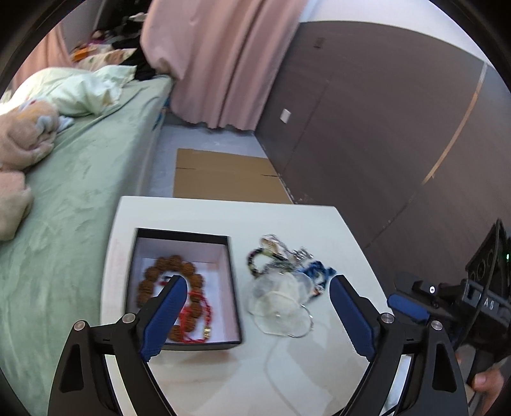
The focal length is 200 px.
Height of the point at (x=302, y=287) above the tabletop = 2.0 centimeters
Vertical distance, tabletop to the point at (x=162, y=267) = 1.7 centimeters
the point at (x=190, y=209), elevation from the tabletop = 0.0 centimeters
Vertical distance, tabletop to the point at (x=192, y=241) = 4.6 centimeters
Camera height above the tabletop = 22.0 centimeters
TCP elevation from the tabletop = 10.7 centimeters
